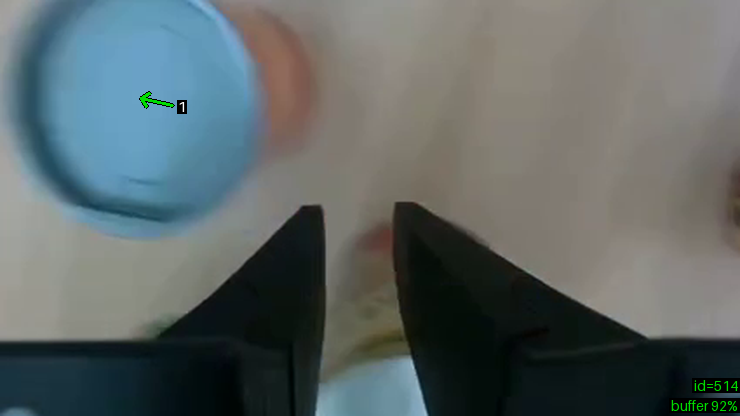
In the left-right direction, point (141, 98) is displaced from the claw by 2.0 inches to the left.
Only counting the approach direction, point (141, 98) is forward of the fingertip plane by 1.4 inches.
